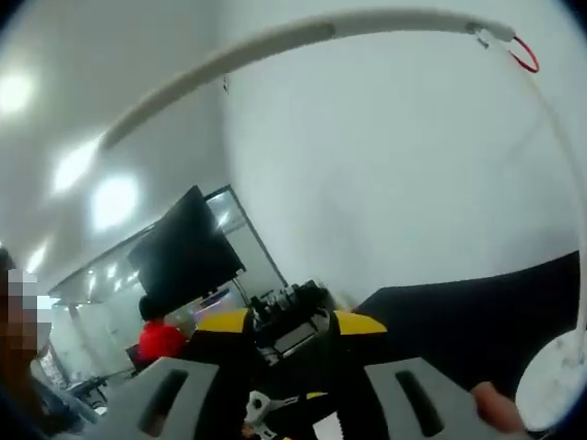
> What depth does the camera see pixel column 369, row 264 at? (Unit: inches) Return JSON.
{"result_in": 34.9}
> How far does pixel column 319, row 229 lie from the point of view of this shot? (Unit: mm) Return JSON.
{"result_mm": 1149}
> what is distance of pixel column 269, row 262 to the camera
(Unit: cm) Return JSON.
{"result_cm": 267.3}
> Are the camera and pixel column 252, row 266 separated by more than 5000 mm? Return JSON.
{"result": false}
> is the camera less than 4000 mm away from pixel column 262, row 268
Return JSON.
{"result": true}
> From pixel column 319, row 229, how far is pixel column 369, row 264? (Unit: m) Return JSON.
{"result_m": 0.354}
